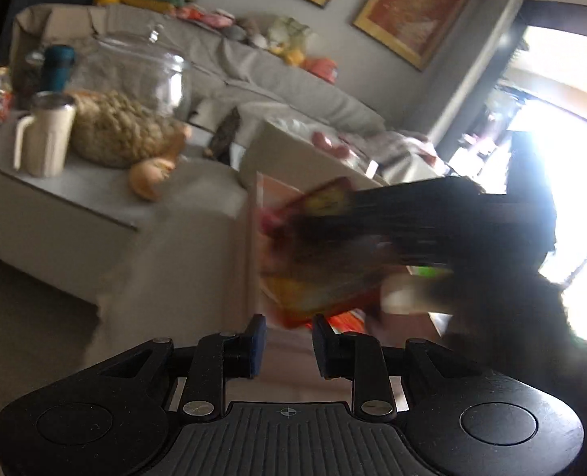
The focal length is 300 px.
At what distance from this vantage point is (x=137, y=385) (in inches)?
2.44

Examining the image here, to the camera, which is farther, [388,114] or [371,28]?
[388,114]

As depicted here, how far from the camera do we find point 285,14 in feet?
5.545

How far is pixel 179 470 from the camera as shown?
0.039 m

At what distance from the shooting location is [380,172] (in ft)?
5.370

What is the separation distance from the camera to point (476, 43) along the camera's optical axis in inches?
61.03

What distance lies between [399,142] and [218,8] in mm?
1538

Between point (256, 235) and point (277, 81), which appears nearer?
point (256, 235)

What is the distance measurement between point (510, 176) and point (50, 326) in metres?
0.762

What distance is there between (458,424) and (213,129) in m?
1.483

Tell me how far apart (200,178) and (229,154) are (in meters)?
0.266

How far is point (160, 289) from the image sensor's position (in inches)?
8.96

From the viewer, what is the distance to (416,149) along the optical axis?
5.349ft

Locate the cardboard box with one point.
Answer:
(255, 240)

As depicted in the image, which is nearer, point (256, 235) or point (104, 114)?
point (256, 235)

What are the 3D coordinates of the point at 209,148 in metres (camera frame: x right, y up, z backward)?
(-0.213, 0.229, -0.724)

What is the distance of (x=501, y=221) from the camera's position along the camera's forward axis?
130 mm

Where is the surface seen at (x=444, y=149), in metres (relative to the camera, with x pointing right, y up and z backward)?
(1.139, 0.672, -1.997)
